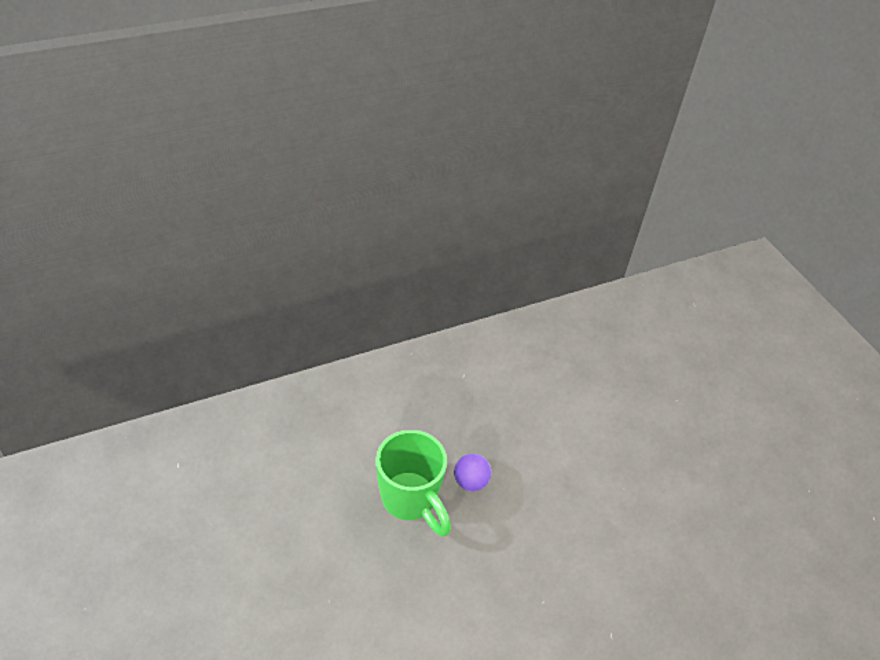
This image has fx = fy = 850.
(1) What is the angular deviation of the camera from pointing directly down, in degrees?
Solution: 41
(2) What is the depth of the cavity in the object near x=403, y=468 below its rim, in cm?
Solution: 7.2
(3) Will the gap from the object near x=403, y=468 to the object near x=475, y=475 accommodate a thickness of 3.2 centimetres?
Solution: No
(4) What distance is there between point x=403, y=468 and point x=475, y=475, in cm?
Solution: 8.5
